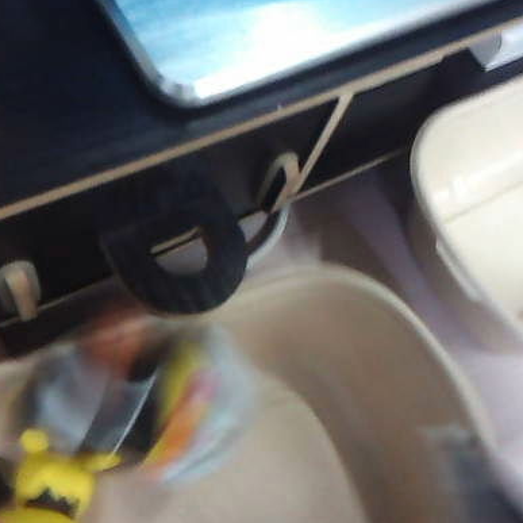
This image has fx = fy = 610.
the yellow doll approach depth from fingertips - 5.1 centimeters
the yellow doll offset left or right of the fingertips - 4.9 centimeters left
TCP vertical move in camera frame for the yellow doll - down
